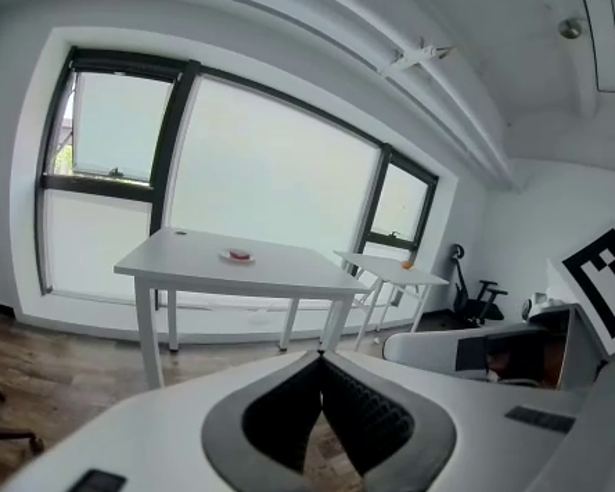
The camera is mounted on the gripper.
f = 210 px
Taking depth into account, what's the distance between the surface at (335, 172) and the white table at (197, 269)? 1.40 meters.
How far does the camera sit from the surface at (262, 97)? 1.30 meters.
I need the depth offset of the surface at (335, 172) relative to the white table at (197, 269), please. 1.07 meters.
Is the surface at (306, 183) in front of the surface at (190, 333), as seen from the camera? No.
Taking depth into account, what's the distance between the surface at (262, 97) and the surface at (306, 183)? 0.72 meters.
